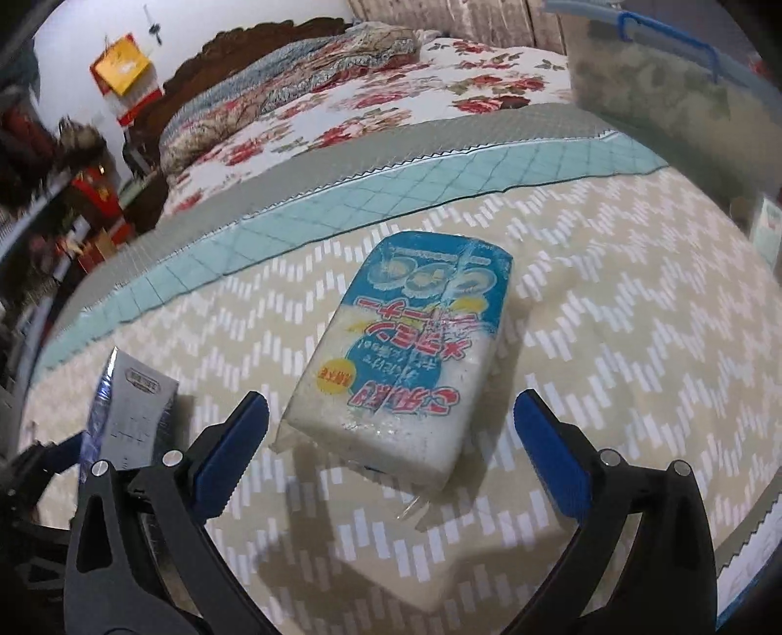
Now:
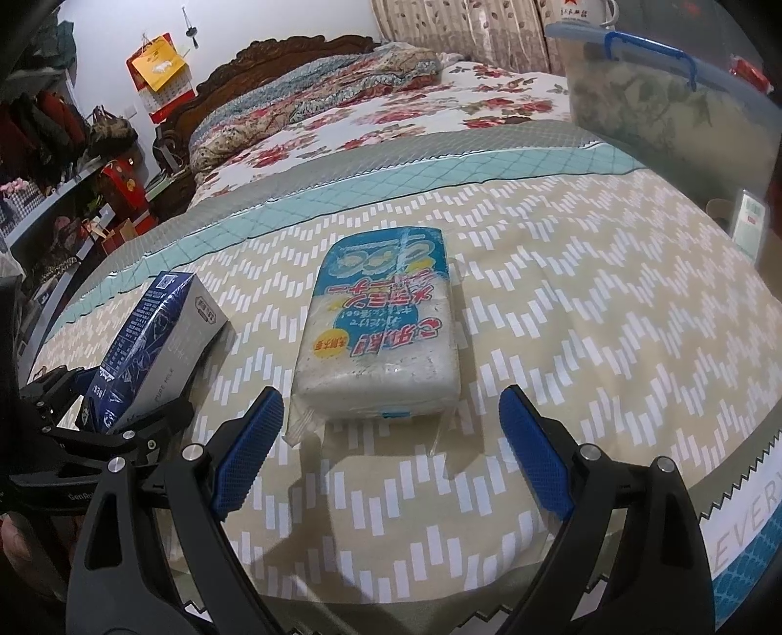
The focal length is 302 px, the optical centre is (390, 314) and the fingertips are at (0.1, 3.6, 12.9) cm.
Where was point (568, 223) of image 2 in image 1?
[615, 254]
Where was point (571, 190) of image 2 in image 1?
[604, 200]
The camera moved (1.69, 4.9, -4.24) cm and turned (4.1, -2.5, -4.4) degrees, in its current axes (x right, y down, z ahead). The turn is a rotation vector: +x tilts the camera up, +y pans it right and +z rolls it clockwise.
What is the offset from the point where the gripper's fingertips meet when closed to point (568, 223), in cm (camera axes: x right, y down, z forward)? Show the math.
Match in image 1: (615, 254)
Lens distortion: too large to triangulate
Depth by eye: about 18.3 cm
Right of the camera: about 12.8 cm
Down from the camera: about -6.5 cm
From the fingertips = (right, down, depth) - fingertips = (12.8, -6.5, 18.3) - (0.1, 3.6, 12.9) = (12.7, -10.1, 5.4) cm
Between the fingers? no
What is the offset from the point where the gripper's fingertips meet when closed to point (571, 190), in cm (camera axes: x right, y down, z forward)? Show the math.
Match in image 1: (604, 200)
Lens distortion: too large to triangulate
Depth by eye: about 21.7 cm
Right of the camera: about 16.1 cm
Down from the camera: about -11.0 cm
From the fingertips = (right, down, depth) - fingertips = (16.1, -11.0, 21.7) - (0.1, 3.6, 12.9) = (16.0, -14.6, 8.8) cm
Between the fingers? no
